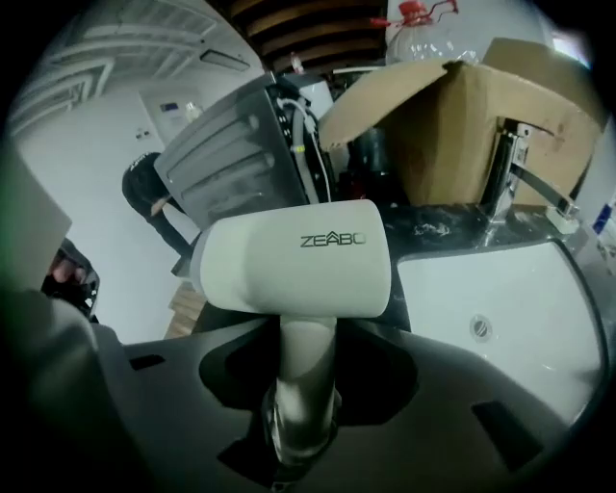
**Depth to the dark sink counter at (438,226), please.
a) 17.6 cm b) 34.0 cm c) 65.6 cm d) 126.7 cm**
a) 17.6 cm

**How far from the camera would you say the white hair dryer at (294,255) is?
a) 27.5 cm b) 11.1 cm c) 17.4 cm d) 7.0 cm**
d) 7.0 cm

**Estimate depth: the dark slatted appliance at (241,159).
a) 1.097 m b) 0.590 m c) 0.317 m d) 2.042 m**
c) 0.317 m

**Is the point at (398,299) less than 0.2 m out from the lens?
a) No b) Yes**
b) Yes

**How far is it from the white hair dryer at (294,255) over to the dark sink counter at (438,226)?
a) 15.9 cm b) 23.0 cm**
b) 23.0 cm

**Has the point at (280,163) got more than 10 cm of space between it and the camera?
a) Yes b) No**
a) Yes

